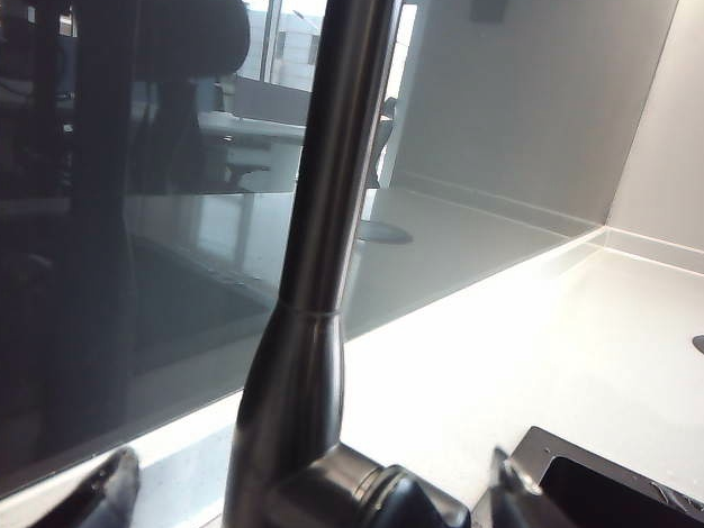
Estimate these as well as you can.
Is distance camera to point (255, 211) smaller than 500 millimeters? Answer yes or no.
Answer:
yes
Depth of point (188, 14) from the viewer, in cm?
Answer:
~19.9 centimeters
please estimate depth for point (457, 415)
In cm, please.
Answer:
~41.1 centimeters
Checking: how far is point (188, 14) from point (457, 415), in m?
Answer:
~0.339 meters
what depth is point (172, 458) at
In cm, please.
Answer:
~23.2 centimeters
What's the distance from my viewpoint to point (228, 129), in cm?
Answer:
~23.4 centimeters
